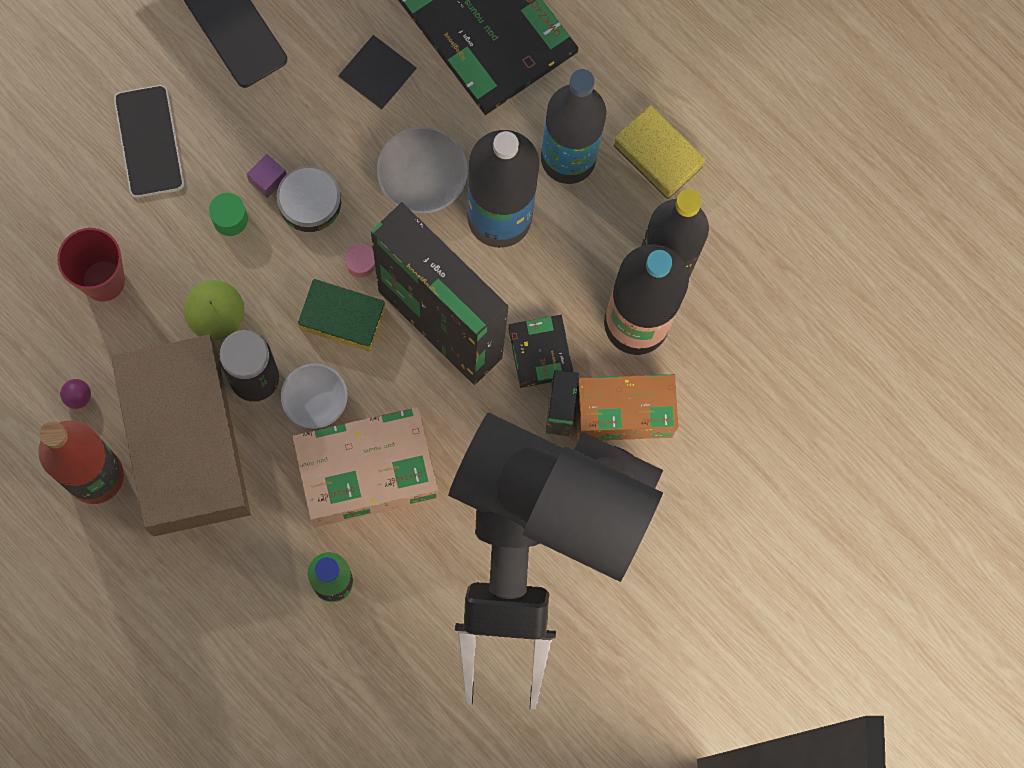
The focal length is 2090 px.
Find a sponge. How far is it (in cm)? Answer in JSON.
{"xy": [659, 152], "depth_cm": 281.6}
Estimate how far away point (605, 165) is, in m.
2.846
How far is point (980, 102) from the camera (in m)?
2.881
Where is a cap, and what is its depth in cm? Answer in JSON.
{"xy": [360, 260], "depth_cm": 278.2}
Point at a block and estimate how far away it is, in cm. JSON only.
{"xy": [266, 175], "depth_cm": 279.1}
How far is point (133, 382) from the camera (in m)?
2.676
